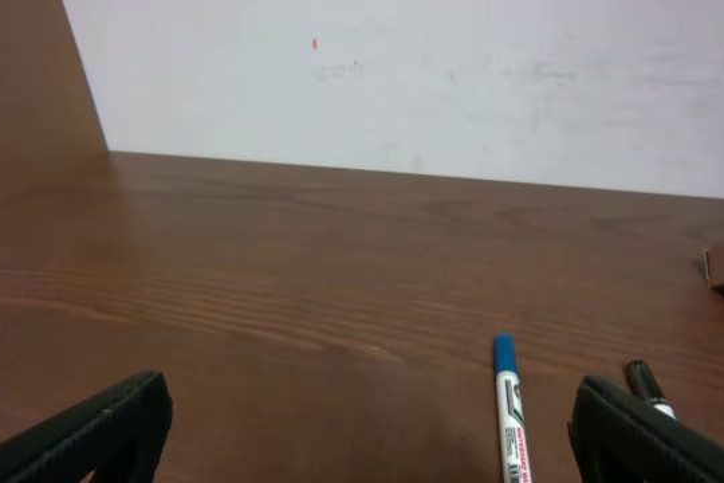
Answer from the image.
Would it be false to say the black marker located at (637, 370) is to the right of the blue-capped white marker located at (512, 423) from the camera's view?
no
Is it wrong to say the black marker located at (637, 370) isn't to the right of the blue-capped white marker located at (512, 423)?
yes
